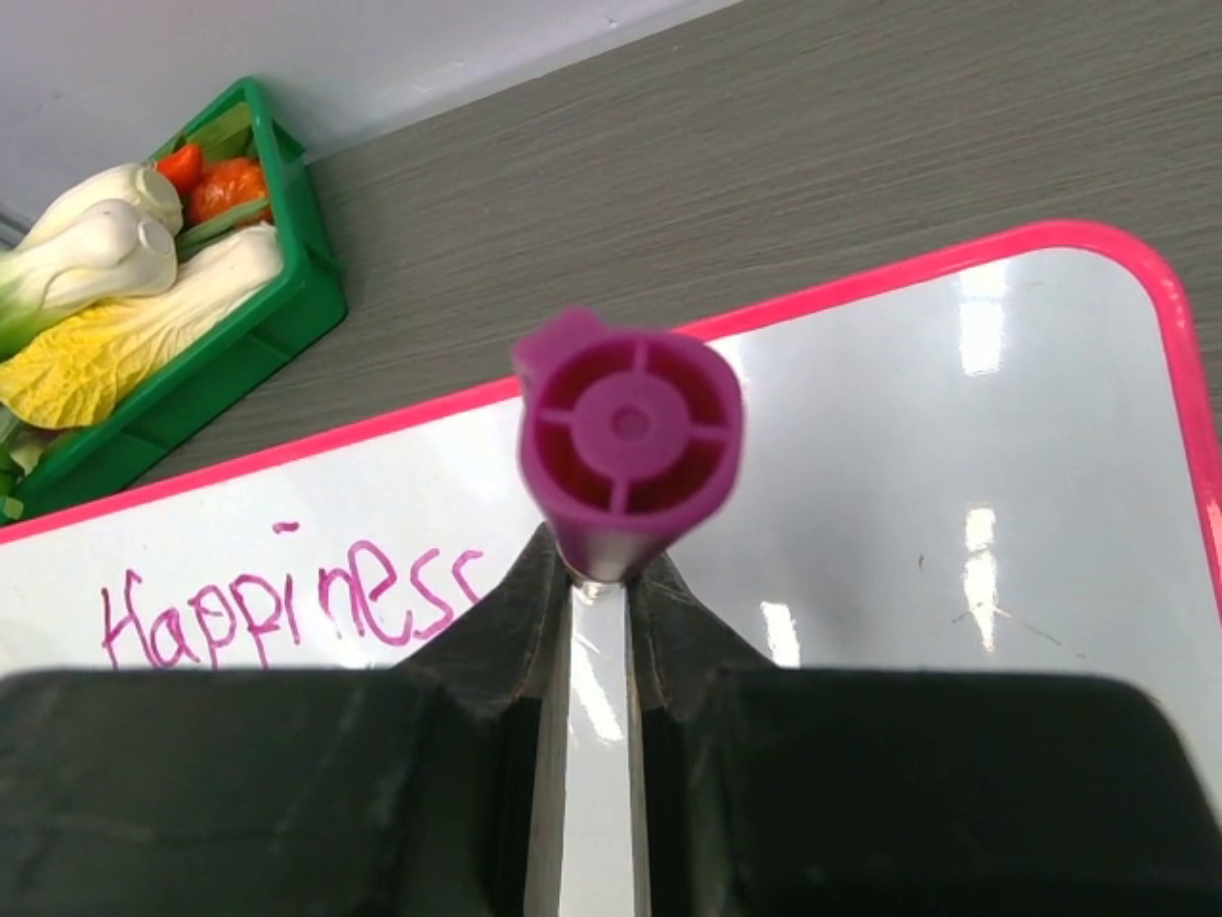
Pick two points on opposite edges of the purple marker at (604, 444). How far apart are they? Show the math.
Actual size ≈ 1.5 cm
Opposite edges: (519, 451), (742, 434)
Size in pixels = √((742 - 519)² + (451 - 434)²) = 224 px
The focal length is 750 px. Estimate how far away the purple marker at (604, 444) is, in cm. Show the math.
Distance = focal length · actual size / size in pixels = 750 · 1.5 / 224 = 5.0 cm
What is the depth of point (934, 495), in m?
0.171
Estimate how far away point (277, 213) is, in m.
0.491
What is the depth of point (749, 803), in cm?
3.4
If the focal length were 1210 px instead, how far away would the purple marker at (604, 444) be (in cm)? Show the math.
Distance = focal length · actual size / size in pixels = 1210 · 1.5 / 224 = 8.1 cm
